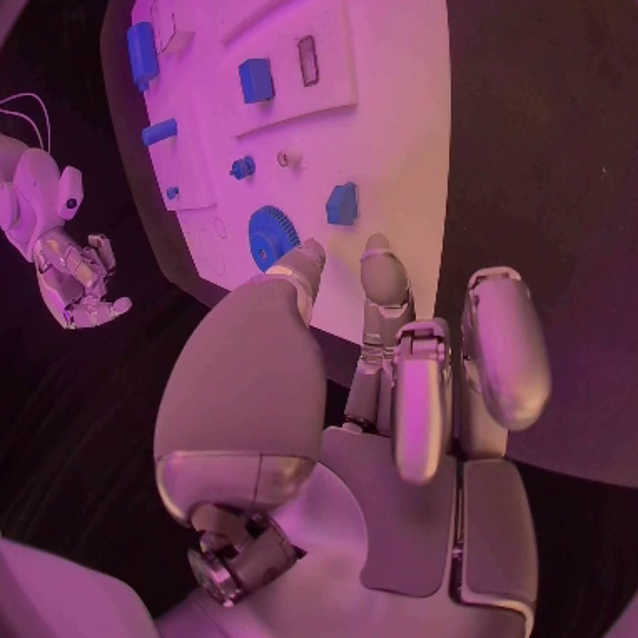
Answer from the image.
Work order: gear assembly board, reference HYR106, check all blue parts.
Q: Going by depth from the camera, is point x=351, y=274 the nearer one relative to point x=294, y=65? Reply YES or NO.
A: NO.
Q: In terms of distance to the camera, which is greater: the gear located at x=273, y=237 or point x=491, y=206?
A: The gear located at x=273, y=237.
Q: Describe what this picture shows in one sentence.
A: A robot hand reaches over a pale board holding several blue parts, including a toothed gear and some blocks, while another robot hand is visible to the left.
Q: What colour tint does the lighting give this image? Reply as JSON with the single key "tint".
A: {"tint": "pinkish purple"}
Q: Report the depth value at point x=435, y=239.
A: 12.7 cm.
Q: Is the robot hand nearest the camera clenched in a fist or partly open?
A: Partly open
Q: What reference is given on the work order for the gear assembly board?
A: The reference on the work order is HYR106.
